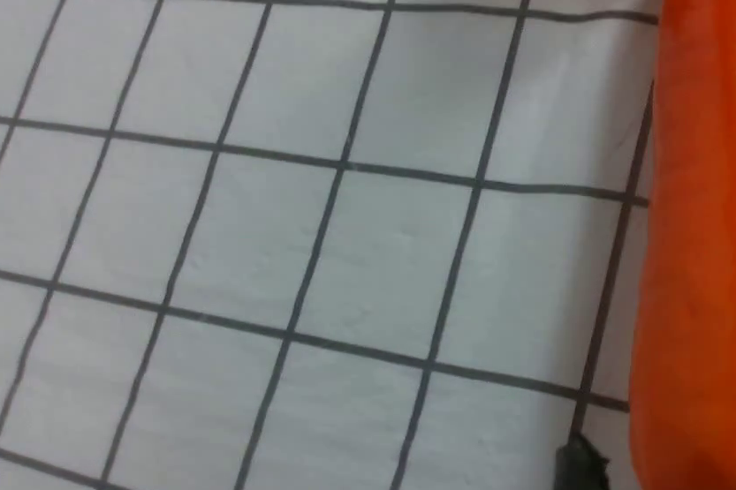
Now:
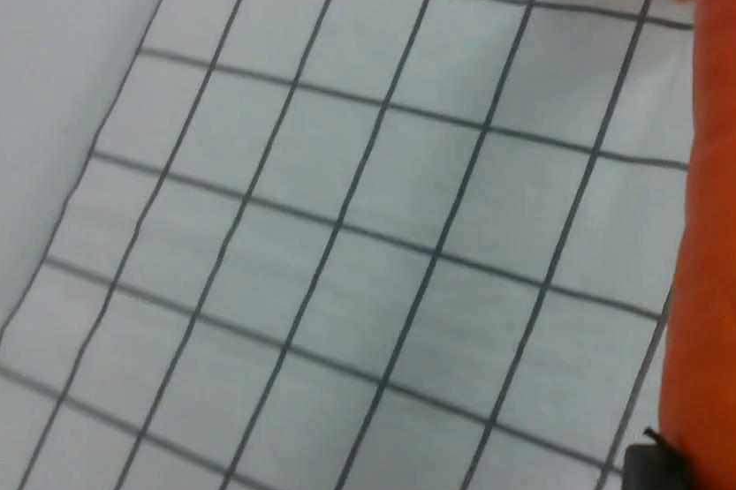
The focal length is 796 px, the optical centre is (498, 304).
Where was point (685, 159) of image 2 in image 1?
[589, 182]
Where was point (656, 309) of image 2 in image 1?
[573, 383]
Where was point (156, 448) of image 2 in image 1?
out of view
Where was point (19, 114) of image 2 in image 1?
out of view
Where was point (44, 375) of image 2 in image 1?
out of view
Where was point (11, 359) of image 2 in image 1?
out of view
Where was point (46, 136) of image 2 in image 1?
out of view
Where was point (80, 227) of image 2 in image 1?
out of view
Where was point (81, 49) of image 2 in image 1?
out of view
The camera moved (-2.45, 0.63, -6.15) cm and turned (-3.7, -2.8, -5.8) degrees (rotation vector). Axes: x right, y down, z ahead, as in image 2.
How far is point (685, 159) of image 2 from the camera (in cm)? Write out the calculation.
Match in image 1: (589, 182)
Lens distortion: small
Corrected for the turn = (589, 182) rotated by (3.7, 2.8, 5.8) degrees = (645, 140)
Shift in x = 645 - 685 = -40 px
Pixels from centre = 645 - 498 = 147 px
Depth = (focal length * move right - pixels from centre * move ahead) / shift = (796 * (-2.45) - 147 * (-6.15)) / (-40) = (-1950.2 - (-904.05)) / (-40) = -1046.15 / (-40) = 26.2 cm
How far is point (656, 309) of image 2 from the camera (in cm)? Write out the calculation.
Match in image 1: (573, 383)
Lens distortion: small
Corrected for the turn = (573, 383) rotated by (3.7, 2.8, 5.8) degrees = (606, 341)
Shift in x = 606 - 656 = -50 px
Pixels from centre = 606 - 498 = 108 px
Depth = (focal length * move right - pixels from centre * move ahead) / shift = (796 * (-2.45) - 108 * (-6.15)) / (-50) = (-1950.2 - (-664.2)) / (-50) = -1286 / (-50) = 25.7 cm
